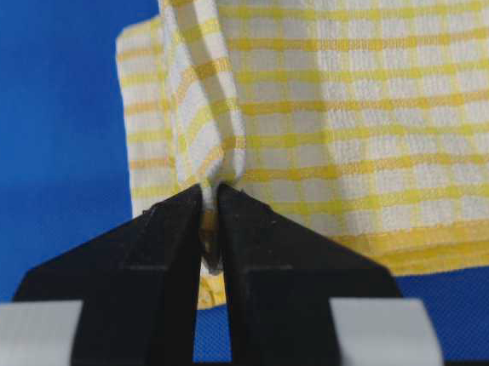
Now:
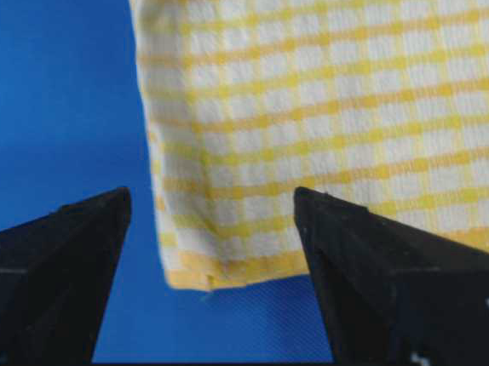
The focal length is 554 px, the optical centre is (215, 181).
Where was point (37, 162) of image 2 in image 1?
[20, 194]
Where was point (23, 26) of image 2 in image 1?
[7, 72]
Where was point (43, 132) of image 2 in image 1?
[25, 167]
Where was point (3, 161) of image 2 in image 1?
out of view
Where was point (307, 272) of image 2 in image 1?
hidden
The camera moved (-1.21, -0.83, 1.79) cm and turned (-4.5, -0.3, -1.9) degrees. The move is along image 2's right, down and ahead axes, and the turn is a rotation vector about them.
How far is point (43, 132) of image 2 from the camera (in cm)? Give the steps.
In image 1: (25, 167)
Lens distortion: small
Corrected for the turn = (25, 167) rotated by (4.5, 0.3, 1.9) degrees = (28, 117)
Shift in x = 28 - 43 = -15 px
Pixels from centre = 28 - 215 = -187 px
Depth = (focal length × move right - pixels from centre × move ahead) / shift = (554 × (-1.21) - (-187) × 1.79) / (-15) = (-670.34 - (-334.73)) / (-15) = -335.61 / (-15) = 22.4 cm
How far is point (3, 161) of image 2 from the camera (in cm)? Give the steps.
In image 1: out of view, so can't triangulate
Depth ≈ 23.2 cm
